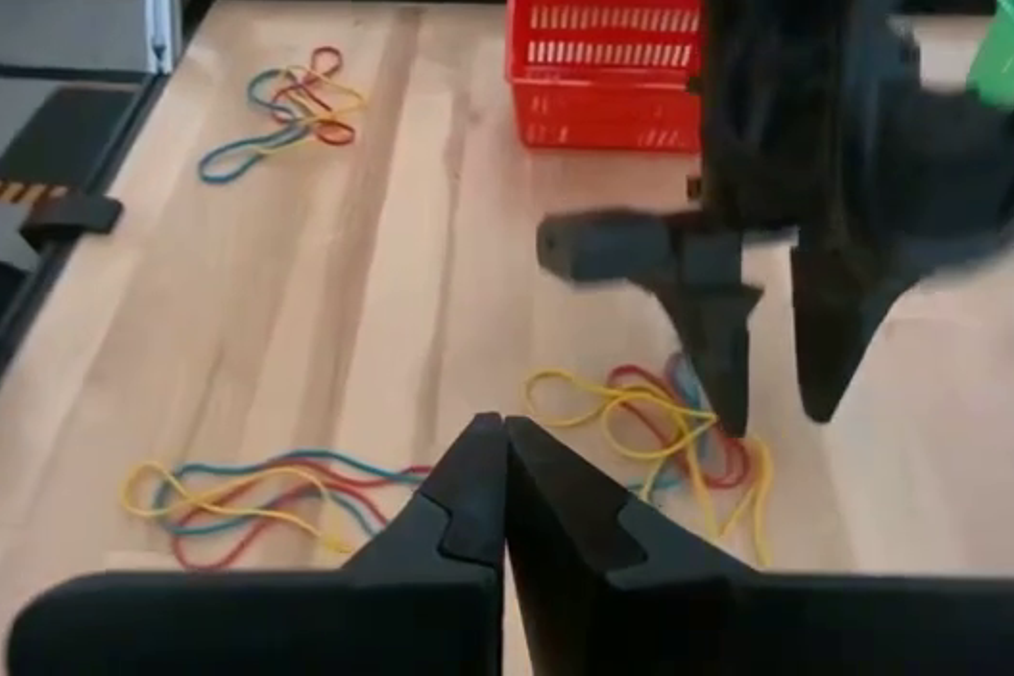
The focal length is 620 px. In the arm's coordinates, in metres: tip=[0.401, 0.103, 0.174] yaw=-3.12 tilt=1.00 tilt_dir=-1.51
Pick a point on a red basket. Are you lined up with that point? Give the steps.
Red basket: pixel (603, 41)
Where the gripper would land if lowered straight down: (501, 638)
Error right in the image ≈ 0.093 m
Error up in the image ≈ 0.391 m
Image right, in the arm's axes = (cos(yaw), sin(yaw)) = (cos(-3.12), sin(-3.12)) = (-1.000, -0.022)
Image up, in the arm's axes = (-sin(yaw), cos(yaw)) = (0.022, -1.000)
Move = error right × image right + error up × image up = 0.093 × (-1.000, -0.022) + 0.391 × (0.022, -1.000) = (-0.084, -0.393) m
Target = tip + move = (0.401, 0.103) + (-0.084, -0.393) = (0.317, -0.290) m
Length of the move = √((-0.084)² + (-0.393)²) = 0.402 m
Lined up (within 0.02 m)? 0.402 ≥ 0.02, so no
